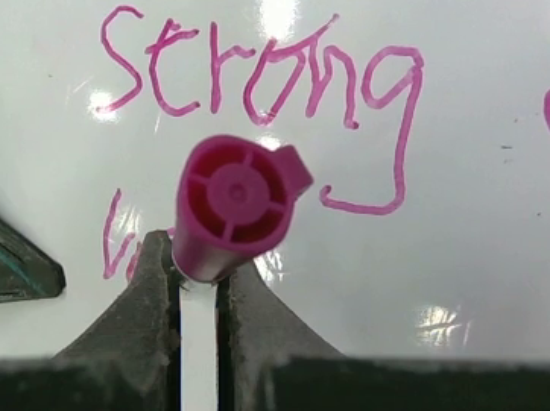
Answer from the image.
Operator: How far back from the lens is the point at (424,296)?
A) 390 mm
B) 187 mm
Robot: B) 187 mm
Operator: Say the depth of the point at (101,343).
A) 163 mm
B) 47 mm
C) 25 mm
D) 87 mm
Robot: D) 87 mm
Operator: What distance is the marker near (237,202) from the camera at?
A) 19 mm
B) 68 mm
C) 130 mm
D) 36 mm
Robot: B) 68 mm
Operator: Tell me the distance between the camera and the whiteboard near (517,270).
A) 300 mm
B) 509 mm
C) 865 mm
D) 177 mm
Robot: D) 177 mm
